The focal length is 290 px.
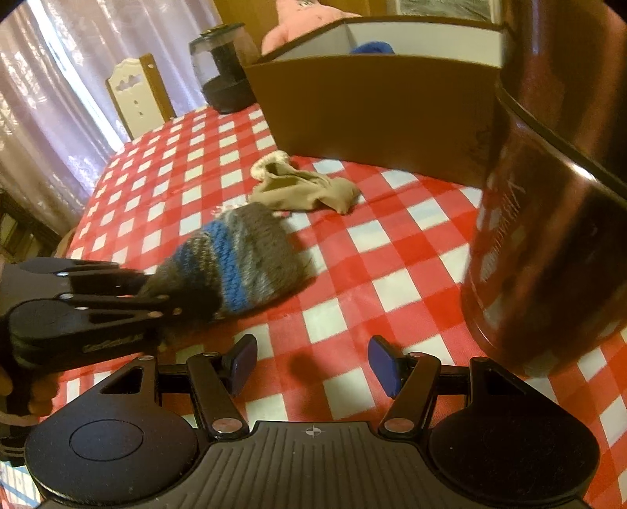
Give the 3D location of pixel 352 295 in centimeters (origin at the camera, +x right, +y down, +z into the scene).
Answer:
(2.8, 1.7, 20.5)

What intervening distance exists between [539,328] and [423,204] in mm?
155

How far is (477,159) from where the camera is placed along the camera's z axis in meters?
0.200

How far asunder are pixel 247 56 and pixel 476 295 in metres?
0.490

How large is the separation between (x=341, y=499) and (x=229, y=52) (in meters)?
0.541

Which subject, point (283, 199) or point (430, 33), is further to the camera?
point (430, 33)

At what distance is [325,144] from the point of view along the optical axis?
282mm

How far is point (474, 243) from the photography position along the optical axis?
0.137m

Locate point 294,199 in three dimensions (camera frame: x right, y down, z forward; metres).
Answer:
(-0.016, -0.064, 0.257)

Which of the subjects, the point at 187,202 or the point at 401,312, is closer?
the point at 401,312

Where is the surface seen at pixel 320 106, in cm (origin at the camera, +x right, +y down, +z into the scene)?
(0.8, -15.2, 24.0)

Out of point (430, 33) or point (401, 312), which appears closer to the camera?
point (401, 312)

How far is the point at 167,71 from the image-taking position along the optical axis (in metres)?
1.050

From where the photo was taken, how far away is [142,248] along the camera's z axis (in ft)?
0.991

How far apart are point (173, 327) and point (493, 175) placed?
0.183 metres

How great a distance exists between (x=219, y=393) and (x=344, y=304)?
0.140m

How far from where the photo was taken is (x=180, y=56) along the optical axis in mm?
1006

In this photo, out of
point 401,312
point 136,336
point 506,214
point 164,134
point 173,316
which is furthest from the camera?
point 164,134

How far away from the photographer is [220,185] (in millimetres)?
330

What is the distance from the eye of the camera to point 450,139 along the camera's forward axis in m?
0.201

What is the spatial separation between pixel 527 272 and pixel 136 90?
3.778 ft

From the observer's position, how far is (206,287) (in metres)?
0.194

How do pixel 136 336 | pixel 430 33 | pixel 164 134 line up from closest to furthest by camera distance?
pixel 136 336
pixel 430 33
pixel 164 134
